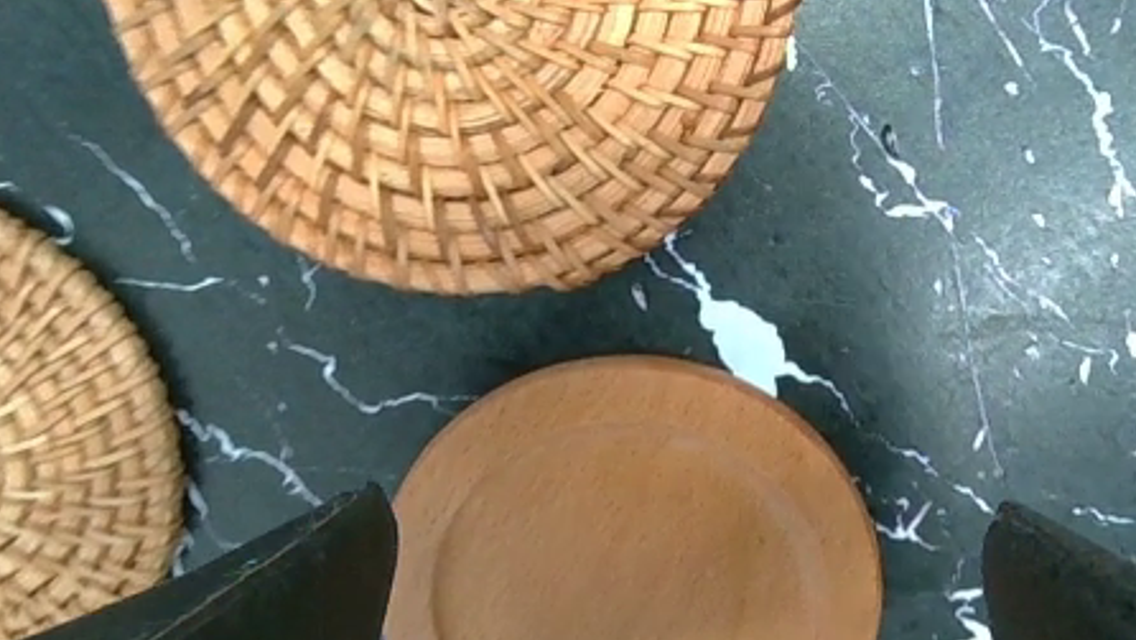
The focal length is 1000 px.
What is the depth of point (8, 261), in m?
0.162
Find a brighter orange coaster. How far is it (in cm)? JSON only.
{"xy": [638, 605], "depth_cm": 18.0}
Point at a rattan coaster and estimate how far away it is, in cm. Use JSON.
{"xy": [462, 26], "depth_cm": 15.1}
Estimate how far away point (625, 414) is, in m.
0.168
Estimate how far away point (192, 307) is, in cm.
17.0
